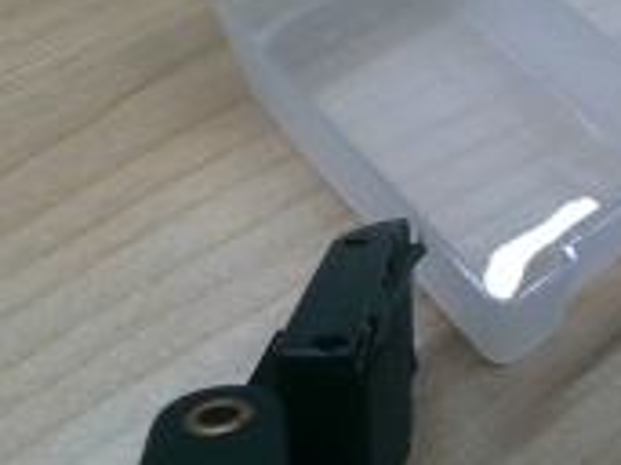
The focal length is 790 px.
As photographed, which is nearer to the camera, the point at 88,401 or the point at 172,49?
the point at 88,401

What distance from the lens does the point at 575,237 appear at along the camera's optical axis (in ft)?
0.37

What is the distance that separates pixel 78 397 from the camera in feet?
0.39

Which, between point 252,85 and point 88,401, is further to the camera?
point 252,85

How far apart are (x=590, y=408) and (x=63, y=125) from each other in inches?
3.93

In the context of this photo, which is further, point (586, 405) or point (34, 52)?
point (34, 52)

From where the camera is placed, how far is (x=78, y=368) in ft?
0.40

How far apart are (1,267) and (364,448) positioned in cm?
8.0

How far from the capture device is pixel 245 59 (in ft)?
0.46

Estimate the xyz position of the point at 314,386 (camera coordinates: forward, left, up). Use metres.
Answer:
(0.071, -0.001, -0.014)

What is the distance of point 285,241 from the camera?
0.413ft

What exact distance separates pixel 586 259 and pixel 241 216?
0.180ft

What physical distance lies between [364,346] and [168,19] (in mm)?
104

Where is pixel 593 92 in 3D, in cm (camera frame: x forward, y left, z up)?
(12.9, -4.9, 2.4)

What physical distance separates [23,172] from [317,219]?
0.05 metres

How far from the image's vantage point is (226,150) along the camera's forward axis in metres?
0.14

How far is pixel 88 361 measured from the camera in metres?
0.12

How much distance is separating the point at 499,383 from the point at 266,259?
4.1 centimetres

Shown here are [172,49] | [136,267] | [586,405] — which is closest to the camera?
[586,405]

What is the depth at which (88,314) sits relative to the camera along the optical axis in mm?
125

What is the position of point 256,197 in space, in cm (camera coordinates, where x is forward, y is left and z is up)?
(13.1, 0.8, 0.6)

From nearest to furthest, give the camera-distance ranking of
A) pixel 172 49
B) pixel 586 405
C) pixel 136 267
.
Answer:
pixel 586 405 < pixel 136 267 < pixel 172 49

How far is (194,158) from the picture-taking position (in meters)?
0.14
